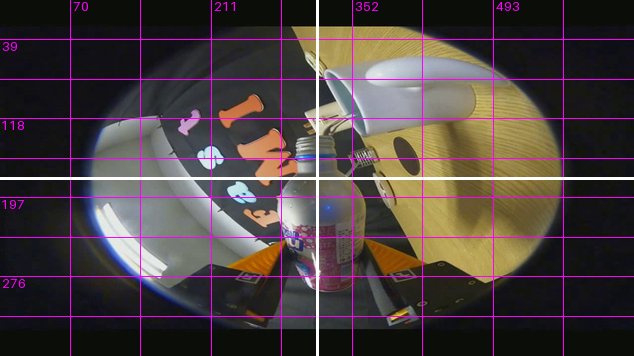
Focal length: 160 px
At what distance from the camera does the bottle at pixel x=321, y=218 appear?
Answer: ~94 mm
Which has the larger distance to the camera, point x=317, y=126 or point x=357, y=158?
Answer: point x=357, y=158
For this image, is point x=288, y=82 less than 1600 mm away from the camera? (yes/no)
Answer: yes
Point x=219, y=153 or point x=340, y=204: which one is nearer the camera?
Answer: point x=340, y=204
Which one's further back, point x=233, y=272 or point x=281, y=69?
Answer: point x=281, y=69
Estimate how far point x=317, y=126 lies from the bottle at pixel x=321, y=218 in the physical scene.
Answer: ~473 mm
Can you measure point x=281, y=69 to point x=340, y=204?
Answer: ~926 mm
